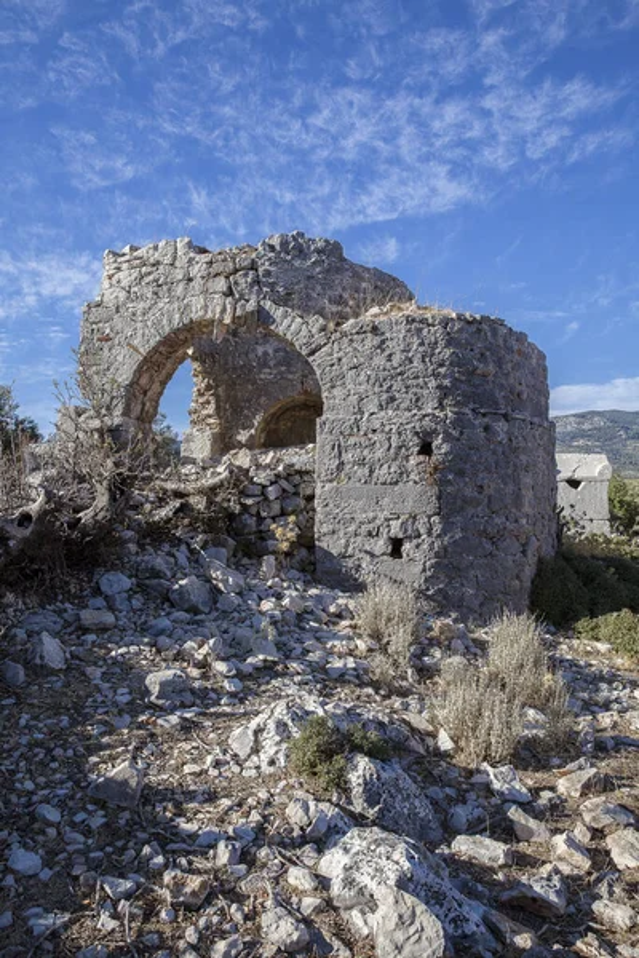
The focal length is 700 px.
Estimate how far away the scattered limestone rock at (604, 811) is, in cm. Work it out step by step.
Opposite edges: (583, 821), (632, 813)
Physical size ≈ 26.2 cm
Size in the image = √((632 - 583)² + (821 - 813)²) = 50 px
Depth = focal length × physical size / size in the image = 700 × 26.2 / 50 = 366.8 cm
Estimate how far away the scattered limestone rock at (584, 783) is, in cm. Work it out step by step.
Opposite edges: (557, 792), (603, 774)
Physical size ≈ 28.6 cm
Size in the image = √((603 - 557)² + (792 - 774)²) = 49 px
Depth = focal length × physical size / size in the image = 700 × 28.6 / 49 = 408.6 cm
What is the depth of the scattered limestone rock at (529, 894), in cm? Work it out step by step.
Opposite edges: (499, 897), (568, 897)
Physical size ≈ 29.6 cm
Size in the image = 568 - 499 = 69 px
Depth = focal length × physical size / size in the image = 700 × 29.6 / 69 = 300.3 cm
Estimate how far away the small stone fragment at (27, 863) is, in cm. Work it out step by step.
Opposite edges: (7, 862), (42, 862)
Physical size ≈ 13.9 cm
Size in the image = 42 - 7 = 35 px
Depth = focal length × physical size / size in the image = 700 × 13.9 / 35 = 278.0 cm
